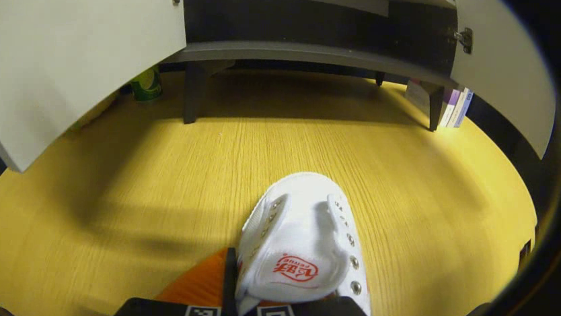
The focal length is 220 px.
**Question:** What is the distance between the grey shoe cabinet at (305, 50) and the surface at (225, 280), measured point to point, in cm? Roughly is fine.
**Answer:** around 28cm

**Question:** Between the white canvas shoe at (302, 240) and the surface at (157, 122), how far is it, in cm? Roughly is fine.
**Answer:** around 31cm

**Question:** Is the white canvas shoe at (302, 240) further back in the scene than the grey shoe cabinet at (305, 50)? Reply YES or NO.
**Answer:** NO

